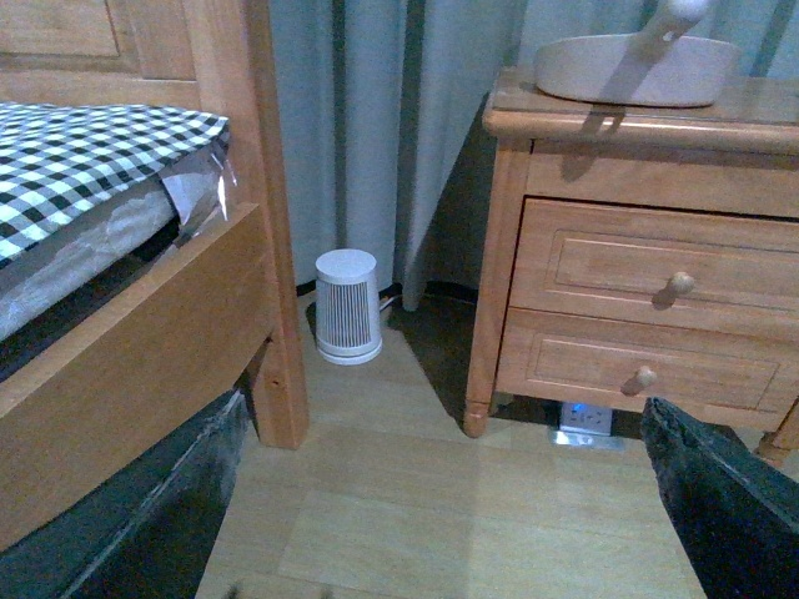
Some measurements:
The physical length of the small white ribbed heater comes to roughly 0.218 meters.
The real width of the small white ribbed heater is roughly 0.115 meters.
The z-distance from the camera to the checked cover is 0.340 meters.
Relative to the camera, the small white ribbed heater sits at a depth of 0.888 meters.
